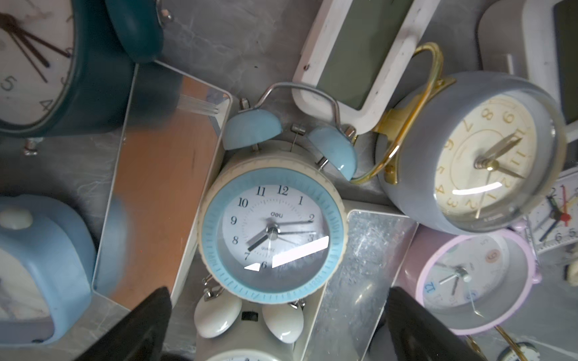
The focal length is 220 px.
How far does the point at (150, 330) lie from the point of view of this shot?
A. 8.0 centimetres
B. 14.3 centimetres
A.

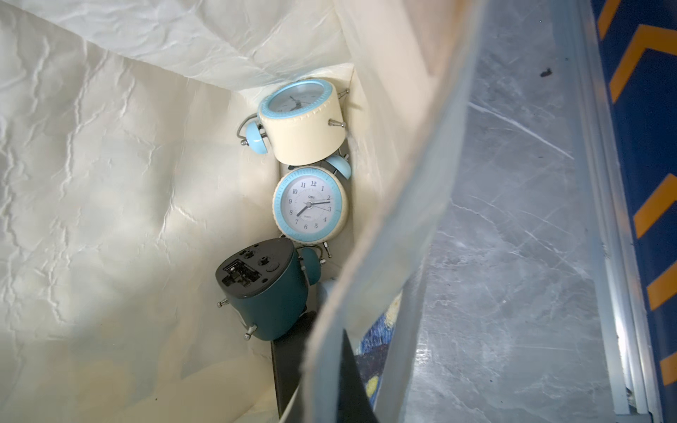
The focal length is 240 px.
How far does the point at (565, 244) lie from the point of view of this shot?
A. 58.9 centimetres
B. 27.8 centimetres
B.

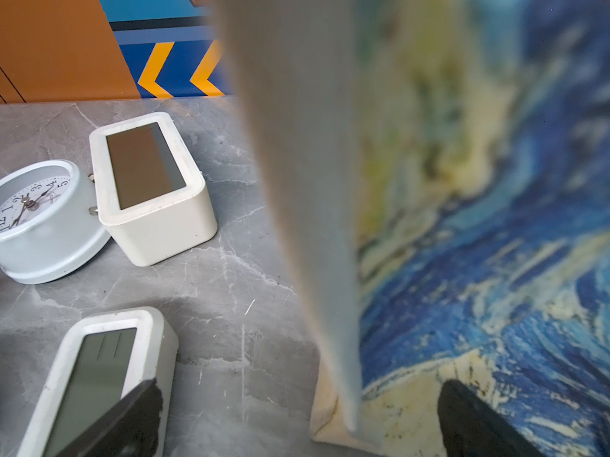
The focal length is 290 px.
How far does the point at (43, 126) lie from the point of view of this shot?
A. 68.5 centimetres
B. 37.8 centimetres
B.

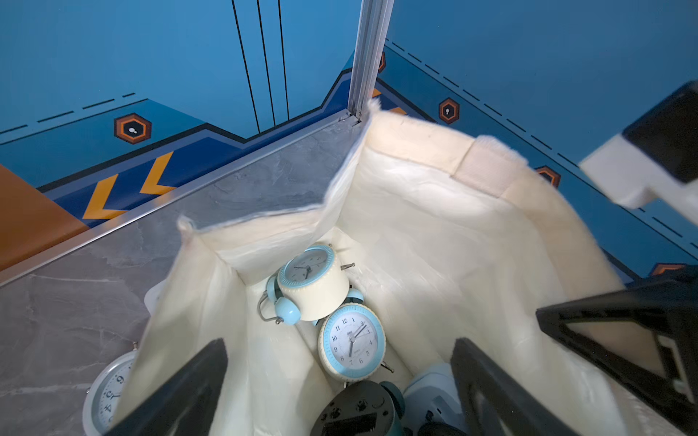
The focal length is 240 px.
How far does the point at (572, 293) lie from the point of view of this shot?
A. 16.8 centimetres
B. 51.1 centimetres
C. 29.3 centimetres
A.

